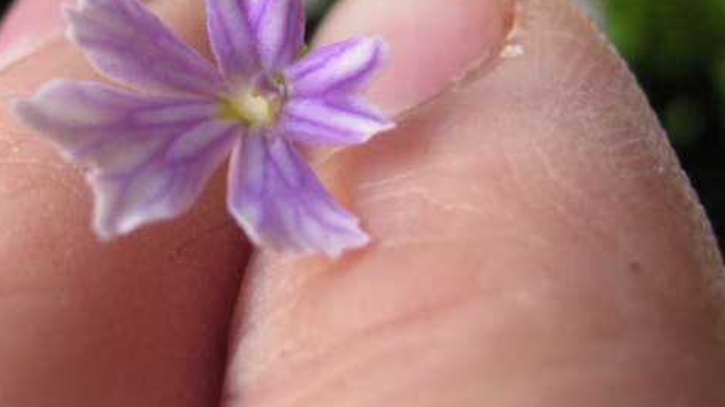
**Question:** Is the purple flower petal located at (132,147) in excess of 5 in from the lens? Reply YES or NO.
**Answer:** NO

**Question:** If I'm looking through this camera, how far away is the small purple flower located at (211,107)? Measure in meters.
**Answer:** 0.088 m

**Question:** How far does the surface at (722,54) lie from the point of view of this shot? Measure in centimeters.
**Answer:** 16.7 cm

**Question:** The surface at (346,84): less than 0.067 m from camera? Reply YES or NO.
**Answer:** NO

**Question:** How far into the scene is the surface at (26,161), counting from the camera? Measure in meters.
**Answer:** 0.088 m

